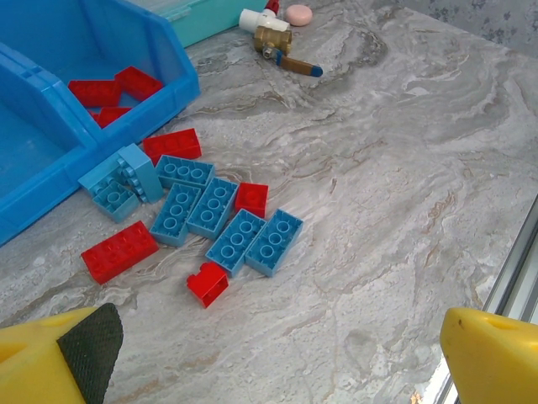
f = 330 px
1. What should the robot do to move the light blue brick located at 229,250 to where the red lego located at 133,244 is? Give the distances along the camera's left/right, up/down and forward/back.
Options: 9.4 centimeters left, 0.5 centimeters up and 0.0 centimeters forward | 9.4 centimeters right, 0.5 centimeters up and 0.0 centimeters forward
9.4 centimeters left, 0.5 centimeters up and 0.0 centimeters forward
2. Which direction in the image, down or up, should the blue tray located at 55,41 be moved toward the red lego located at 133,244?
Options: up | down
down
3. Across the image, toward the red lego located at 133,244, which way does the brass fitting need to go? Left or right?
Options: left | right
left
4. Locate the brass fitting first; is the blue tray located at 55,41 on its left or right side in the image?
Options: left | right
left
5. Can you tell me if the light blue brick located at 229,250 is narrow enough for a gripper that opens to 6 centimeters?
Options: Yes | No
Yes
